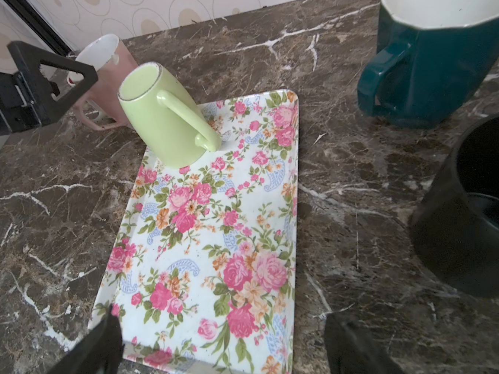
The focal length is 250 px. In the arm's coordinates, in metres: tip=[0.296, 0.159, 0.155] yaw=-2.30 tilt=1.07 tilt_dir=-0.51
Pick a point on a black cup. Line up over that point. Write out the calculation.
Black cup: at (496, 228)
Where the gripper would land: (285, 342)
Error right in the image ≈ 0.118 m
Error up in the image ≈ 0.039 m
Image right, in the arm's axes = (cos(yaw), sin(yaw)) = (cos(-2.30), sin(-2.30)) = (-0.666, -0.746)
Image up, in the arm's axes = (-sin(yaw), cos(yaw)) = (0.746, -0.666)
Move = error right * image right + error up * image up = 0.118 * (-0.666, -0.746) + 0.039 * (0.746, -0.666) = (-0.049, -0.114) m
New position = tip + move = (0.296, 0.159) + (-0.049, -0.114) = (0.247, 0.045) m
Distance to move = sqrt((-0.049)^2 + (-0.114)^2) = 0.124 m
Lined up before the move (within 0.02 m)? 0.124 >= 0.02, so no
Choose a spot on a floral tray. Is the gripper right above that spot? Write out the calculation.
Floral tray: at (199, 280)
Where the gripper would land: (285, 342)
Error right in the image ≈ -0.083 m
Error up in the image ≈ 0.052 m
Image right, in the arm's axes = (cos(yaw), sin(yaw)) = (cos(-2.30), sin(-2.30)) = (-0.666, -0.746)
Image up, in the arm's axes = (-sin(yaw), cos(yaw)) = (0.746, -0.666)
Move = error right * image right + error up * image up = -0.083 * (-0.666, -0.746) + 0.052 * (0.746, -0.666) = (0.094, 0.027) m
New position = tip + move = (0.296, 0.159) + (0.094, 0.027) = (0.390, 0.186) m
Distance to move = sqrt(0.094^2 + 0.027^2) = 0.098 m
Lined up (within 0.02 m)? 0.098 >= 0.02, so no
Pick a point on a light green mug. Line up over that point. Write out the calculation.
Light green mug: at (159, 106)
Where the gripper would land: (285, 342)
Error right in the image ≈ -0.094 m
Error up in the image ≈ 0.199 m
Image right, in the arm's axes = (cos(yaw), sin(yaw)) = (cos(-2.30), sin(-2.30)) = (-0.666, -0.746)
Image up, in the arm's axes = (-sin(yaw), cos(yaw)) = (0.746, -0.666)
Move = error right * image right + error up * image up = -0.094 * (-0.666, -0.746) + 0.199 * (0.746, -0.666) = (0.211, -0.062) m
New position = tip + move = (0.296, 0.159) + (0.211, -0.062) = (0.507, 0.097) m
Distance to move = sqrt(0.211^2 + (-0.062)^2) = 0.220 m
Lined up before the move (within 0.02 m)? 0.220 >= 0.02, so no
